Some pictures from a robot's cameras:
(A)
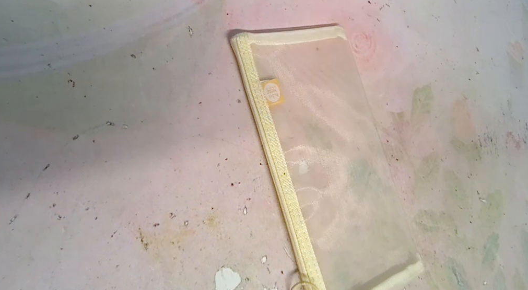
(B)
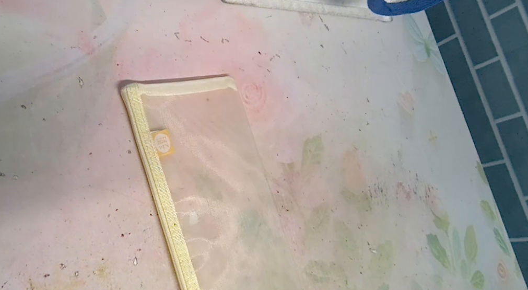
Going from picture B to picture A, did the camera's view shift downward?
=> Yes.
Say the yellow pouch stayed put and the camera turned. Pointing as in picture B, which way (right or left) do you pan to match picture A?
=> Left.
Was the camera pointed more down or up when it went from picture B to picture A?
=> Down.
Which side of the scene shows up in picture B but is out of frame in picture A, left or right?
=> Right.
